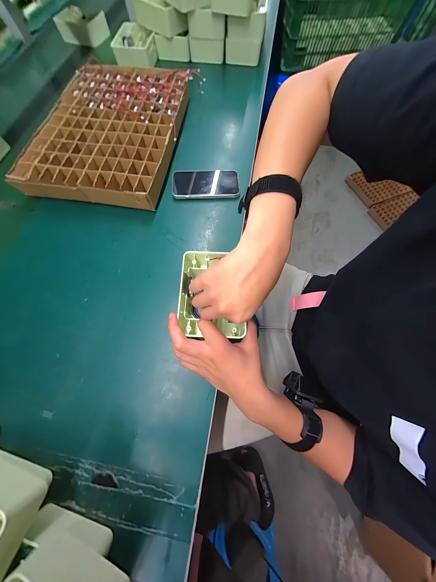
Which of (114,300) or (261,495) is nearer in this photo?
(114,300)

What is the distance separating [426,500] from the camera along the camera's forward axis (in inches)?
7.23

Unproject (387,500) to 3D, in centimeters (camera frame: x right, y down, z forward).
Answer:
(20.4, 25.2, 22.4)

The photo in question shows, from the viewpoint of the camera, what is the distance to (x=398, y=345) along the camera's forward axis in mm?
219

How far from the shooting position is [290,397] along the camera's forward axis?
30.2 cm

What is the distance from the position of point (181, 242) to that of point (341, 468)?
0.450 meters

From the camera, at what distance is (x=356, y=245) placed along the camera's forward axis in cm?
120.5

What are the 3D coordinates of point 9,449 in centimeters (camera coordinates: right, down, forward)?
(-29.2, 22.2, 26.1)

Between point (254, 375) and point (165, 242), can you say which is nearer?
point (254, 375)

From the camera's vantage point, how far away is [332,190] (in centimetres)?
138.3

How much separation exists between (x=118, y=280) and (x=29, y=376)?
0.194m

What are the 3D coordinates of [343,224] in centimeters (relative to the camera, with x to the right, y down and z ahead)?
(84.7, -44.7, 125.8)

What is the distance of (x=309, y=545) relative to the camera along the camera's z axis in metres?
0.768

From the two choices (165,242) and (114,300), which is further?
(165,242)

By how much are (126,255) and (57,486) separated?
35.1 cm

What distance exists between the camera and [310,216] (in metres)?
1.247

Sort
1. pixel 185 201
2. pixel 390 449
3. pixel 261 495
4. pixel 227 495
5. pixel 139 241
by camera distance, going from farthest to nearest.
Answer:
1. pixel 261 495
2. pixel 227 495
3. pixel 185 201
4. pixel 139 241
5. pixel 390 449

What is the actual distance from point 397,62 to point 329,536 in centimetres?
137.7

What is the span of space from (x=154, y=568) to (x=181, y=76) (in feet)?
3.045

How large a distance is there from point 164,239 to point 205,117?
0.347m

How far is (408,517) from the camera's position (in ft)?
0.661

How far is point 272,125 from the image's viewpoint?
0.257m

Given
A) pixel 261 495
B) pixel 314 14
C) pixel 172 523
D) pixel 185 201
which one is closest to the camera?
pixel 172 523
